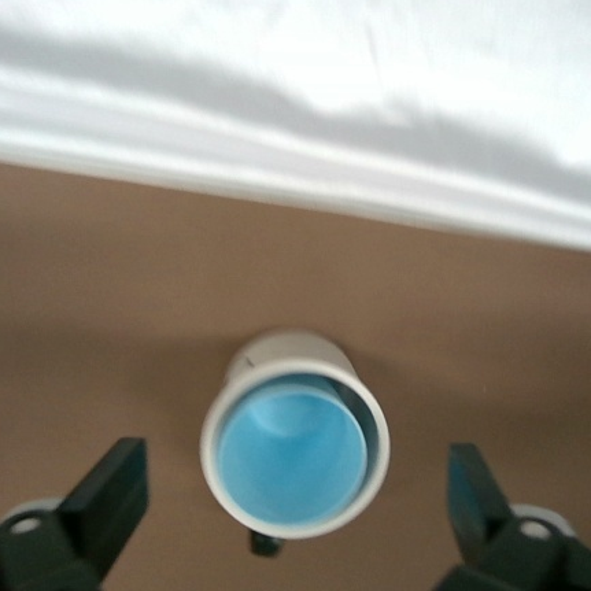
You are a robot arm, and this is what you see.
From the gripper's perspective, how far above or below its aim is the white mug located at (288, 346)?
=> 0.7 centimeters up.
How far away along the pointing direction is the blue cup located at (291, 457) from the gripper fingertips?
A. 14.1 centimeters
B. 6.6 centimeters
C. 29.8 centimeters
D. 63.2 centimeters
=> A
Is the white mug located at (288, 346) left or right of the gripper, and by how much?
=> 1.4 centimeters left.
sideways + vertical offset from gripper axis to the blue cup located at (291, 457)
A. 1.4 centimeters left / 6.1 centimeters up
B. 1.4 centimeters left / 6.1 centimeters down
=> B
